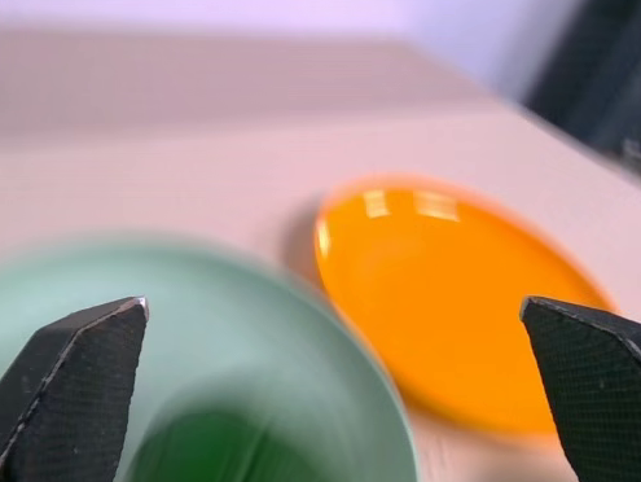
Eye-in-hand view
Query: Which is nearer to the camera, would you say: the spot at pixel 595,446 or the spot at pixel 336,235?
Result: The spot at pixel 595,446.
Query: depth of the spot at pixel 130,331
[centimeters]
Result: Around 9.0 centimetres.
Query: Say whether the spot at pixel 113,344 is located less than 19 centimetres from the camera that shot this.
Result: Yes.
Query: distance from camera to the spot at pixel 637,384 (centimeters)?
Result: Around 7.1 centimetres.
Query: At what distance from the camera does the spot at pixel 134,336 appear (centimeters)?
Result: Around 9.2 centimetres.
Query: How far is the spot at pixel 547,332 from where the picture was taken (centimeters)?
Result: Around 9.5 centimetres.
